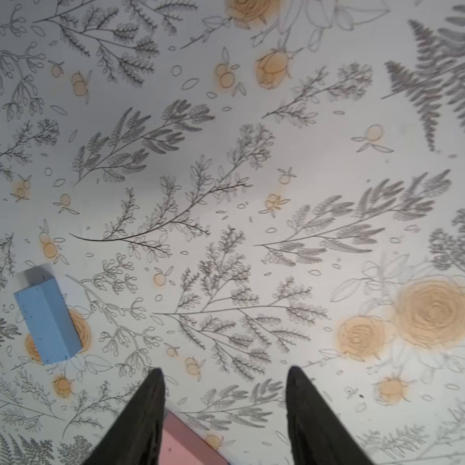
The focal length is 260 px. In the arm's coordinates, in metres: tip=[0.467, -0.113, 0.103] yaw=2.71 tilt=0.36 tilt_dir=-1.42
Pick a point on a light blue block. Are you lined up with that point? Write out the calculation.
Light blue block: pixel (40, 301)
Where the gripper would land: (246, 289)
Gap right in the picture ≈ -0.157 m
Gap up in the picture ≈ -0.017 m
Picture right, in the arm's axes = (cos(yaw), sin(yaw)) = (cos(2.71), sin(2.71)) = (-0.908, 0.418)
Picture up, in the arm's axes = (-sin(yaw), cos(yaw)) = (-0.418, -0.908)
Move = gap right · picture right + gap up · picture up = -0.157 · (-0.908, 0.418) + (-0.017) · (-0.418, -0.908) = (0.150, -0.050) m
New position = tip + move = (0.467, -0.113) + (0.150, -0.050) = (0.617, -0.163) m
Distance to move = √(0.150² + (-0.050)²) = 0.158 m
Lined up (within 0.02 m)? 0.158 ≥ 0.02, so no
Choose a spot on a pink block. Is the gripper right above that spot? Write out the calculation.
Pink block: pixel (185, 449)
Where the gripper would land: (246, 289)
Gap right in the picture ≈ -0.044 m
Gap up in the picture ≈ -0.119 m
Picture right, in the arm's axes = (cos(yaw), sin(yaw)) = (cos(2.71), sin(2.71)) = (-0.908, 0.418)
Picture up, in the arm's axes = (-sin(yaw), cos(yaw)) = (-0.418, -0.908)
Move = gap right · picture right + gap up · picture up = -0.044 · (-0.908, 0.418) + (-0.119) · (-0.418, -0.908) = (0.090, 0.090) m
New position = tip + move = (0.467, -0.113) + (0.090, 0.090) = (0.557, -0.023) m
Distance to move = √(0.090² + 0.090²) = 0.127 m
Lined up (within 0.02 m)? 0.127 ≥ 0.02, so no
